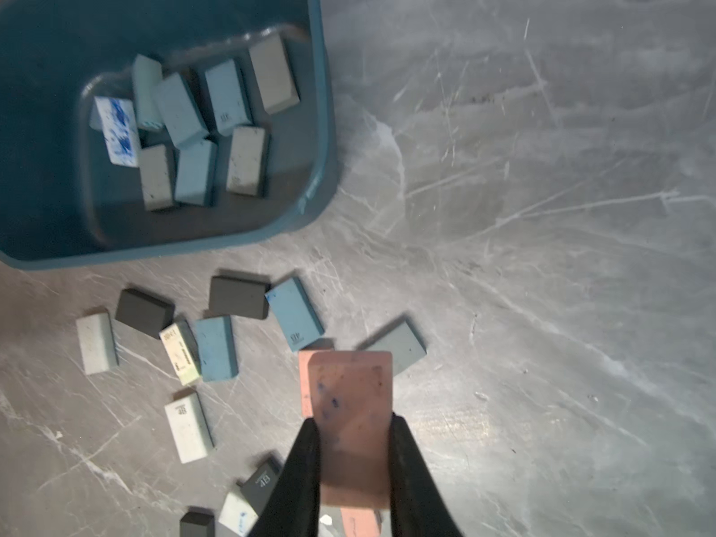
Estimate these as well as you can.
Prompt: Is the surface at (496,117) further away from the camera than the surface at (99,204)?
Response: no

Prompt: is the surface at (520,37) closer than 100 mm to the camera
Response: no

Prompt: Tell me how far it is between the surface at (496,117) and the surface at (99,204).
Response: 315 mm

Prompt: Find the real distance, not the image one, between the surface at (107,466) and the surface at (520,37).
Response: 440 mm

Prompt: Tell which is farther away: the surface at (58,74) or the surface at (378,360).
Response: the surface at (58,74)

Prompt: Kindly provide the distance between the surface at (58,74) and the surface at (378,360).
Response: 323 mm

